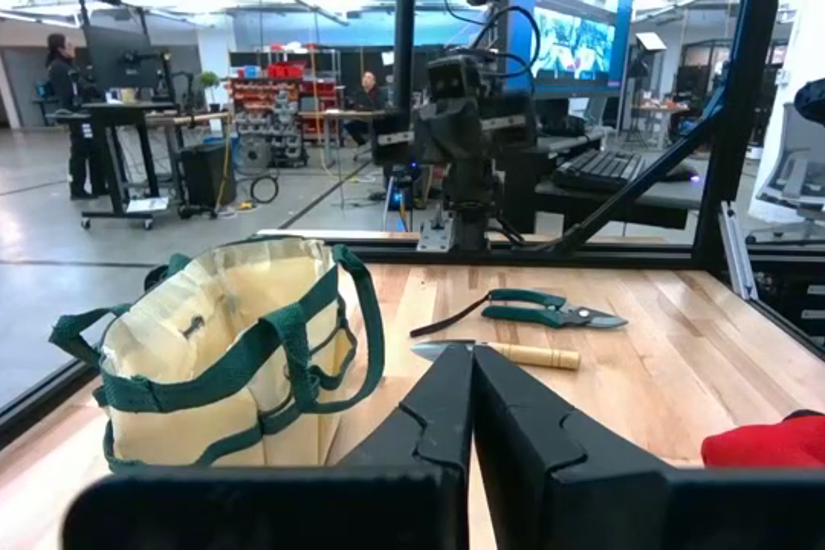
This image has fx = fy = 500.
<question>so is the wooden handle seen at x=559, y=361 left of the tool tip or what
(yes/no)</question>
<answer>no</answer>
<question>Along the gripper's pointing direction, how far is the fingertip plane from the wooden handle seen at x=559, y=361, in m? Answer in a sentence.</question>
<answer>In the pointing direction, the distance still to close between the jaws and the wooden handle seen at x=559, y=361 is 0.342 meters.</answer>
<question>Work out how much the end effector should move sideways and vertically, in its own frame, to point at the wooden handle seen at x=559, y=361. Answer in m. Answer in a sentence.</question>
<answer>The sideways and vertical offset from the gripper's axis to the wooden handle seen at x=559, y=361 is 0.123 meters to the right and 0.191 meters down.</answer>
